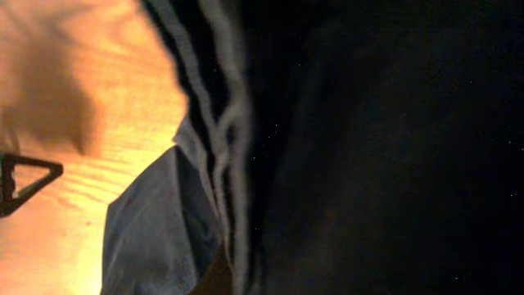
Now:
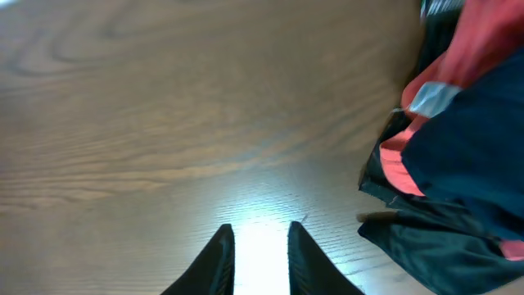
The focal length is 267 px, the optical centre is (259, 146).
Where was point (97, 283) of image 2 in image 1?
out of view
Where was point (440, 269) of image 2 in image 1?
out of view
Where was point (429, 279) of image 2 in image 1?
out of view
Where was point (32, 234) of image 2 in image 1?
out of view
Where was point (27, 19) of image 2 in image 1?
out of view
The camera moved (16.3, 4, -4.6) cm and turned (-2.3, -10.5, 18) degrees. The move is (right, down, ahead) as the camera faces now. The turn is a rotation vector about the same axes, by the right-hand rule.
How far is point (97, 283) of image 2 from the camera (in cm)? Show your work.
Same point in image 1: out of view, so can't triangulate
Depth ≈ 45.5 cm
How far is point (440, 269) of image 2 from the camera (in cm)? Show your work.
Same point in image 1: out of view, so can't triangulate
Depth ≈ 32.3 cm
